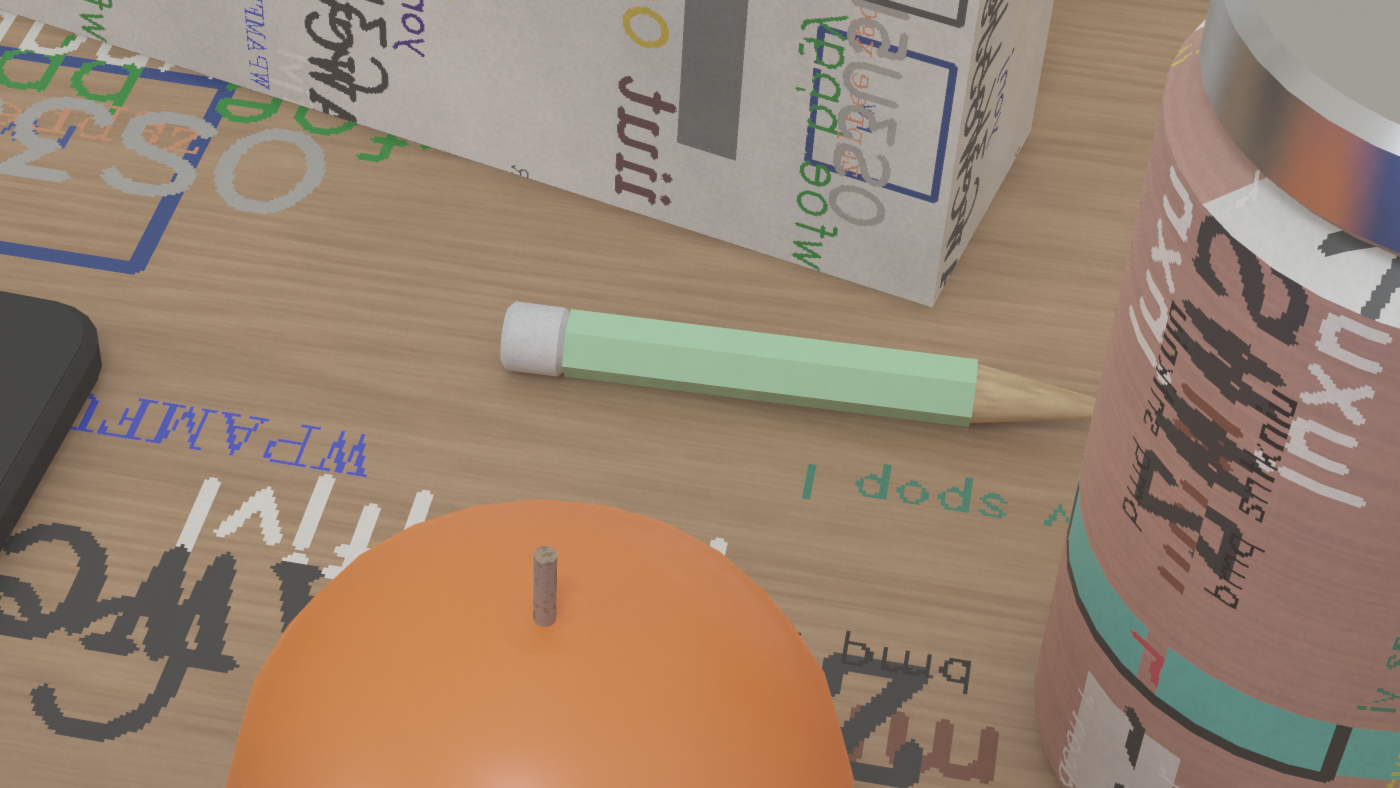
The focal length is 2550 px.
(1) What depth would a depth sensor at the camera report for the pencil near x=776, y=368 (centimetres)? Round it. Just the number.
Solution: 39
(2) How far from the camera would you say the surface at x=801, y=12 is (centimetres)? Round it. Just the number.
Solution: 39
(3) please estimate depth for the surface at x=147, y=468
(in centimetres) Round it. Just the number.
Solution: 38
(4) Is the surface at x=253, y=656 more than 20 centimetres from where the picture was taken? Return a boolean.
Solution: True
(5) how far is the surface at x=727, y=725 from the pencil near x=776, y=368 in real life
(in centimetres) Round it. Just the number.
Solution: 12
(6) Distance of the surface at x=882, y=6 from camera < 30 centimetres? Return a boolean.
Solution: False
